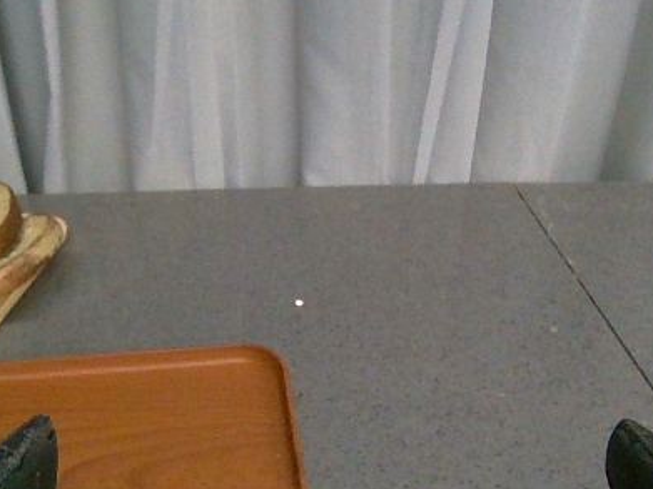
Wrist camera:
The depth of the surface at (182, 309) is 53 centimetres.
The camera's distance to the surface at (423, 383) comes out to 46 centimetres.
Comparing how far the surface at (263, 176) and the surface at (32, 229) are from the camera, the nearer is the surface at (32, 229).
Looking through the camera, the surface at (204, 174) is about 71 centimetres away.
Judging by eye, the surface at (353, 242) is 63 centimetres from the camera.
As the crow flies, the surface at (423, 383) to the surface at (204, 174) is 36 centimetres.
